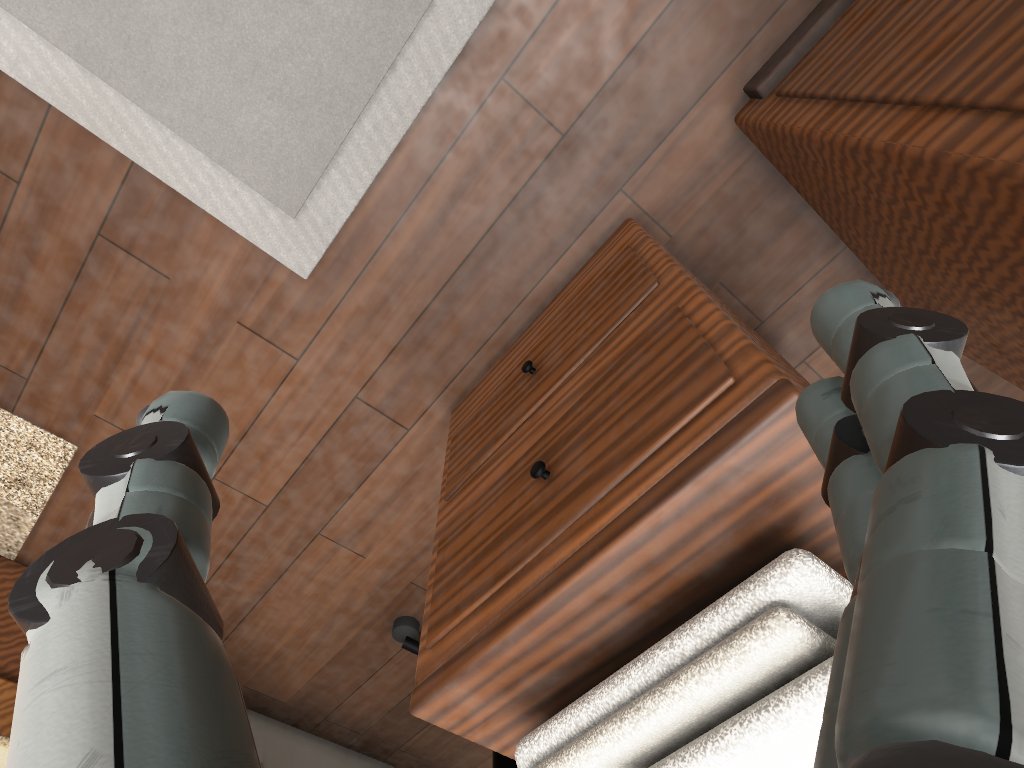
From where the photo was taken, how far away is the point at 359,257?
3.285 ft

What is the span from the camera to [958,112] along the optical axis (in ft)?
1.602

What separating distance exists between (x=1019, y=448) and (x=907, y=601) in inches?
1.15

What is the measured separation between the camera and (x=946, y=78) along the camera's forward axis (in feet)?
1.684

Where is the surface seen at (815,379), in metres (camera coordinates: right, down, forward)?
(0.621, -0.009, 1.144)

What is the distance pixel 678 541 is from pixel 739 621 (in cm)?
7.7

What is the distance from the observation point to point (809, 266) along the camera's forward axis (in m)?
1.029

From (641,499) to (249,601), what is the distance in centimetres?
128.3

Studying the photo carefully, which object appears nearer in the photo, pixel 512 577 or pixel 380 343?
pixel 512 577

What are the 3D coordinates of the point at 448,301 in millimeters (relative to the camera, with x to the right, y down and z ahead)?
(-119, -154, 1045)

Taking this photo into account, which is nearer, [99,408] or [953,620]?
[953,620]

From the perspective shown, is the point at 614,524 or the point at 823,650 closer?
the point at 823,650

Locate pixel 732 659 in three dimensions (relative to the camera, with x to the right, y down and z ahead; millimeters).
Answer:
(169, 211, 428)

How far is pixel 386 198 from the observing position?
95.4cm

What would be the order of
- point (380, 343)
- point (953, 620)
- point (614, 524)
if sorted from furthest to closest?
point (380, 343) → point (614, 524) → point (953, 620)

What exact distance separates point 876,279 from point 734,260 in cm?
27.7

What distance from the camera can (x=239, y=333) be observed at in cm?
106.6

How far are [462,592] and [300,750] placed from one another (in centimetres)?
141.3

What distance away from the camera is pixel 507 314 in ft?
3.479

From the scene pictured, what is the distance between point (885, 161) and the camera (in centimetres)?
56.9

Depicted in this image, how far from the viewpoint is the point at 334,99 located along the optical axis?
2.853 ft

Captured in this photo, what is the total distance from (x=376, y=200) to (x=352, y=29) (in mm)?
247

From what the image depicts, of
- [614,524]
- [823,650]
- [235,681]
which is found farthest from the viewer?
[614,524]
